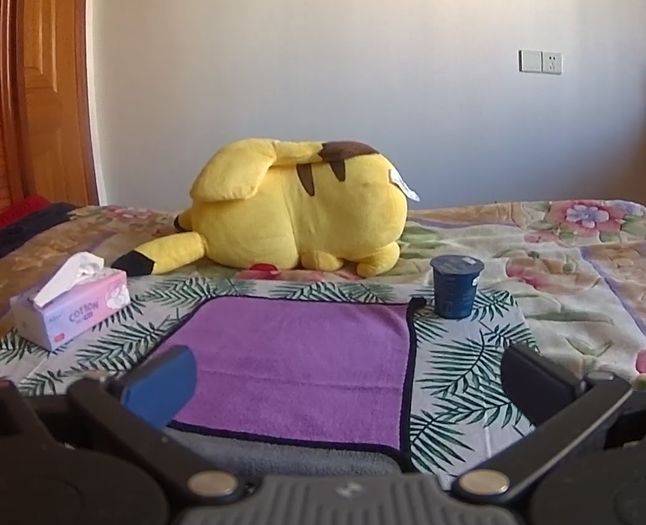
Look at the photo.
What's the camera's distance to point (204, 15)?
1.65 meters

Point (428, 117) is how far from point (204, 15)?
1.00 meters

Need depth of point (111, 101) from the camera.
1.86 meters

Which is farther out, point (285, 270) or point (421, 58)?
point (421, 58)

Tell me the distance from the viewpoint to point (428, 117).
1.64 meters

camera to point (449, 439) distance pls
0.36 meters

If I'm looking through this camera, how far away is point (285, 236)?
0.77 meters

